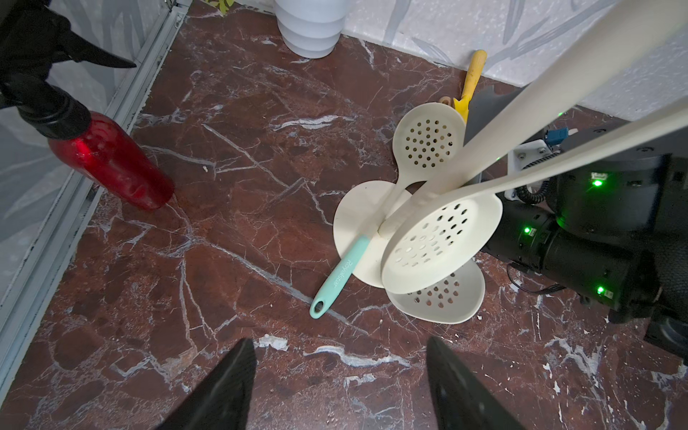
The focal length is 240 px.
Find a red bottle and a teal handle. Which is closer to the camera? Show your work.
Red bottle: pixel (104, 154), depth ≈ 19.9 cm
Teal handle: pixel (328, 293), depth ≈ 27.4 cm
Compare the depths: 19.9 < 27.4
Answer: red bottle
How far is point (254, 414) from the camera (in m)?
0.244
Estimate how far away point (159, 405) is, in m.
0.232
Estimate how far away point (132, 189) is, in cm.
24.0
